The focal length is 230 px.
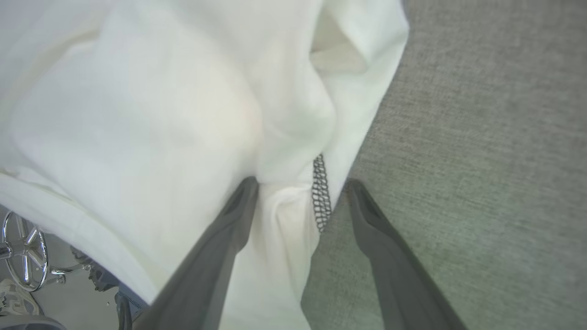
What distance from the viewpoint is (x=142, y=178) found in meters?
0.115

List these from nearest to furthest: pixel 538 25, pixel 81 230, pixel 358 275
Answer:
pixel 538 25 < pixel 358 275 < pixel 81 230

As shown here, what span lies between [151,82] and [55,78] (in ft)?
0.237

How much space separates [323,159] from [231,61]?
2.33 inches

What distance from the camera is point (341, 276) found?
10.1 centimetres

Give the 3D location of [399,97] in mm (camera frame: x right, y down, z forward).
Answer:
(39, -25, 82)

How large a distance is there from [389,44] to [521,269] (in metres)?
0.093

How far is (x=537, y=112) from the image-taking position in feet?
0.228

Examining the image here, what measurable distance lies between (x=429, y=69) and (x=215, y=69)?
86mm

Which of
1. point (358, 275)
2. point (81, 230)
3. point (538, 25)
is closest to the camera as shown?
point (538, 25)

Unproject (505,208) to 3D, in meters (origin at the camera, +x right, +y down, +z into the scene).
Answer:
(0.072, 0.015, 0.075)

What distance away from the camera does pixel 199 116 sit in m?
0.105

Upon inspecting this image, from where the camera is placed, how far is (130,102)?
0.111 m

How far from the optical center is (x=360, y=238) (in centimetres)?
8.4

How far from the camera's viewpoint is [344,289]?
0.336 ft

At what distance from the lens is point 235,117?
4.03 inches

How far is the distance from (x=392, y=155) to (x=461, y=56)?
0.040 m

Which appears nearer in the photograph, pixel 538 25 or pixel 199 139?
pixel 538 25

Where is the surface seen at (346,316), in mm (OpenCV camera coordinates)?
(25, 72, 105)

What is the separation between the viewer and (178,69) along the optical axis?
0.104 metres

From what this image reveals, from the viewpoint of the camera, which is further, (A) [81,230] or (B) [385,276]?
(A) [81,230]
